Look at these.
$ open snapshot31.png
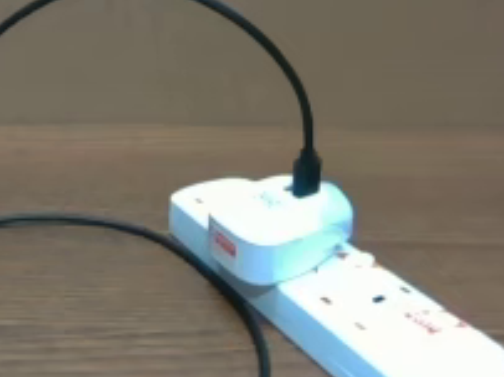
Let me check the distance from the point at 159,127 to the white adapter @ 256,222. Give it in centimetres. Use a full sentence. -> Going straight from the point at 159,127 to the white adapter @ 256,222 covers 24.2 centimetres.
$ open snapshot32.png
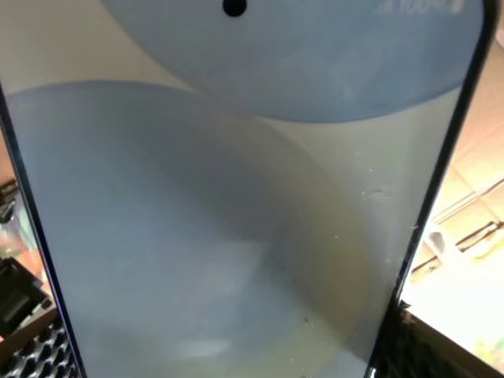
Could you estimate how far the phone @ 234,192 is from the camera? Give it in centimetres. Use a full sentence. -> The phone @ 234,192 sits 7.0 centimetres from the camera.
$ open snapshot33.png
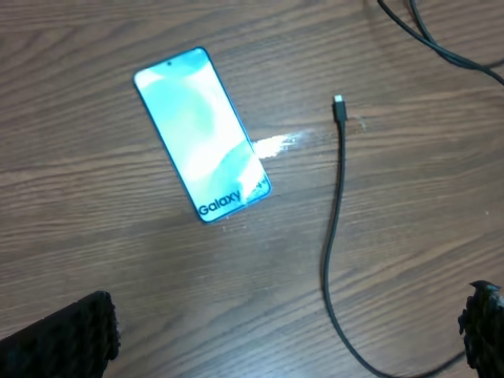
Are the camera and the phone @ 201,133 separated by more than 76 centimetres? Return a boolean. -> false
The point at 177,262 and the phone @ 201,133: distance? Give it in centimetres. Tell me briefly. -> Straight-line distance, the point at 177,262 to the phone @ 201,133: 12.6 centimetres.
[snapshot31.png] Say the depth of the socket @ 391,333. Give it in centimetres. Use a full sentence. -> In camera coordinates, the socket @ 391,333 has a depth of 37.9 centimetres.
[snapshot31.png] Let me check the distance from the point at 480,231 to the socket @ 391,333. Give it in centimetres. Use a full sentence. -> A straight line from the point at 480,231 to the socket @ 391,333 would be 16.2 centimetres long.
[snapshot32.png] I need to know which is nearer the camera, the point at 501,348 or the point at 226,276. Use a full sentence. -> Of the two, the point at 501,348 and the point at 226,276, the one nearest the camera is the point at 226,276.
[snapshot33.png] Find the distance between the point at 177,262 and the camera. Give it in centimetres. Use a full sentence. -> The camera depth at the point at 177,262 is 33.3 centimetres.
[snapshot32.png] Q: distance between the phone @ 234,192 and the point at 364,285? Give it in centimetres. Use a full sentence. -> As the crow flies, the phone @ 234,192 to the point at 364,285 is 3.4 centimetres.
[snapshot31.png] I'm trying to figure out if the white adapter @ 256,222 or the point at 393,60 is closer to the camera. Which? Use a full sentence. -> Between the point at 393,60 and the white adapter @ 256,222, the nearer to the camera turns out to be the white adapter @ 256,222.
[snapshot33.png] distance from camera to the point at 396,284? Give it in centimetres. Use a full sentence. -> The point at 396,284 lies at roughly 34.9 centimetres from the camera.
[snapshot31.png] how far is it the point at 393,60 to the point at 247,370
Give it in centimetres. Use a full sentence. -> The point at 393,60 and the point at 247,370 sit about 32.8 centimetres from each other.
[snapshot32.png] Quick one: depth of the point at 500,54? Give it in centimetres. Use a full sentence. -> The depth of the point at 500,54 is 86.8 centimetres.
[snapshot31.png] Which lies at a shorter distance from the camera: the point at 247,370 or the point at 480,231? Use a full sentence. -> Of the point at 247,370 and the point at 480,231, the camera is closer to the point at 247,370.
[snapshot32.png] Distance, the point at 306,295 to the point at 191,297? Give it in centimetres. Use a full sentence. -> A string stretched from the point at 306,295 to the point at 191,297 would measure 2.4 centimetres.
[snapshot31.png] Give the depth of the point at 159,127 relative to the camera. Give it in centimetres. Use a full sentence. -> The point at 159,127 has a depth from the camera of 62.1 centimetres.
